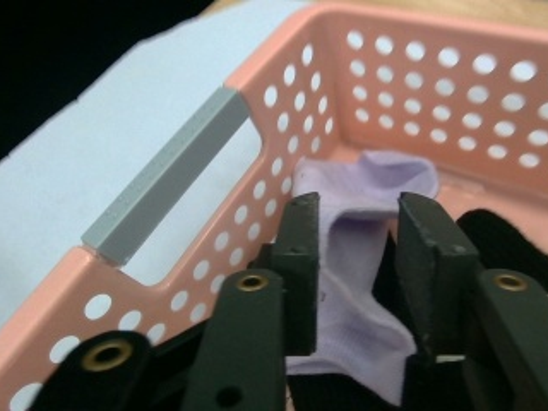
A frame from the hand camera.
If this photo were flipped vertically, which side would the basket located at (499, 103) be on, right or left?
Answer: right
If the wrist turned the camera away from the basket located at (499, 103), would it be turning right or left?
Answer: left
